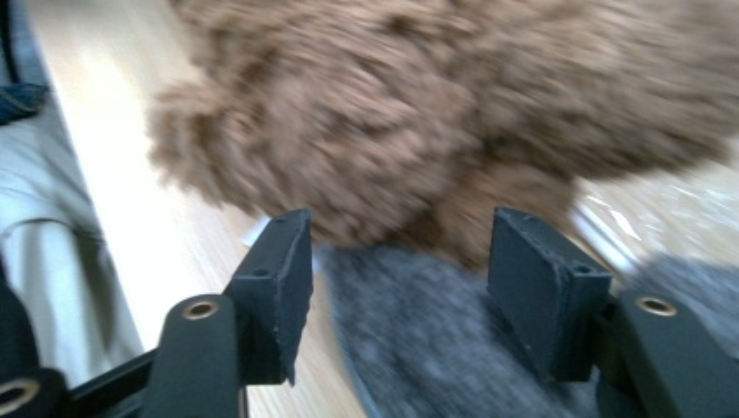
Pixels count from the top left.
### What's the depth of the grey plush at (419, 340) in this frame?
0.162 m.

### between the spot at (579, 237) and the bear at (436, 105) which is further from camera
The spot at (579, 237).

### distance camera the spot at (576, 338)
0.072 m.

